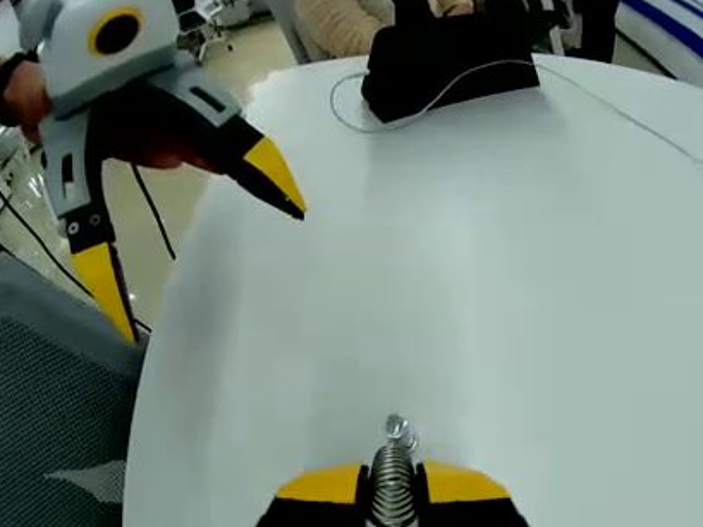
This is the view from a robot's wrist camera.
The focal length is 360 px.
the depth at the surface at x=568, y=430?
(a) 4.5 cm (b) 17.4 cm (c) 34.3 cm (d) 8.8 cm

(b) 17.4 cm

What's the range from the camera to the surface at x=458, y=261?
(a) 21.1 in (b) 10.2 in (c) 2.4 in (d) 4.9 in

(b) 10.2 in

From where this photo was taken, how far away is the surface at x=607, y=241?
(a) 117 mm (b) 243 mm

(b) 243 mm

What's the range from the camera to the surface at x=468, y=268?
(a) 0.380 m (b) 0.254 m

(b) 0.254 m

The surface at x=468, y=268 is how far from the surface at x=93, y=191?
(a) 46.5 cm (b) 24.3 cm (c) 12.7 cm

(b) 24.3 cm

